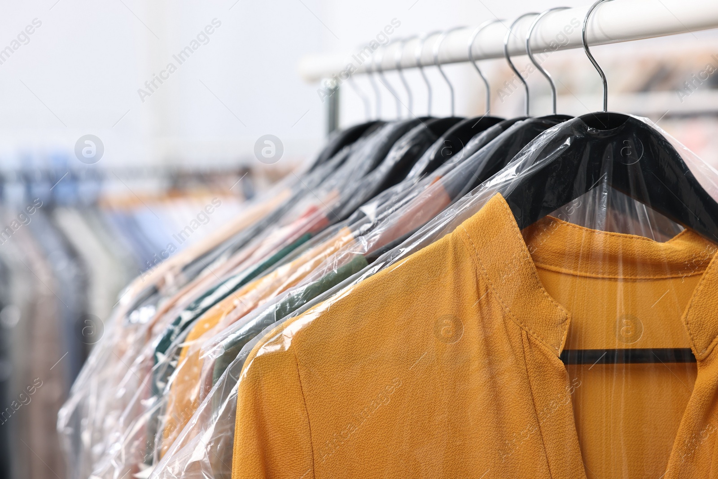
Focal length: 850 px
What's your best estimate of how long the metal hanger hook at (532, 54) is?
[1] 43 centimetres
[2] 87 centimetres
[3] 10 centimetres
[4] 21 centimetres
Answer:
3
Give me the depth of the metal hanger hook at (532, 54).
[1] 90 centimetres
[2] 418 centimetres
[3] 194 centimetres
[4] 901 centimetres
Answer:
1
